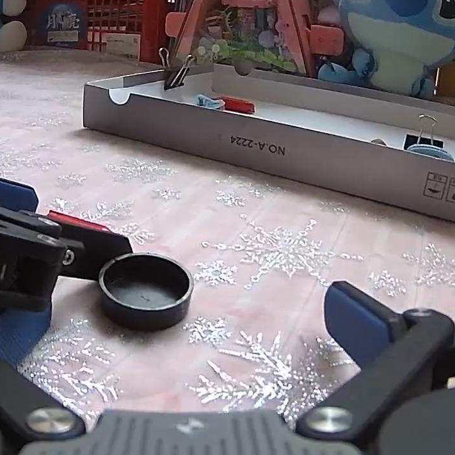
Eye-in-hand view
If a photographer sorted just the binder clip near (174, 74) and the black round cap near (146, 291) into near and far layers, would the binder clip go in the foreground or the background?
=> The background
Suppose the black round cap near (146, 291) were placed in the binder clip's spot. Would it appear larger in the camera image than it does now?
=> No
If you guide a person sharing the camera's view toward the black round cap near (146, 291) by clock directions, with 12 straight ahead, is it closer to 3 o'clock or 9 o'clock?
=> 9 o'clock
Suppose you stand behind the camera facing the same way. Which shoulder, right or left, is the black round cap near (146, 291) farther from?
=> Right
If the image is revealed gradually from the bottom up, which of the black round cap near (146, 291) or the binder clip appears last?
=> The binder clip
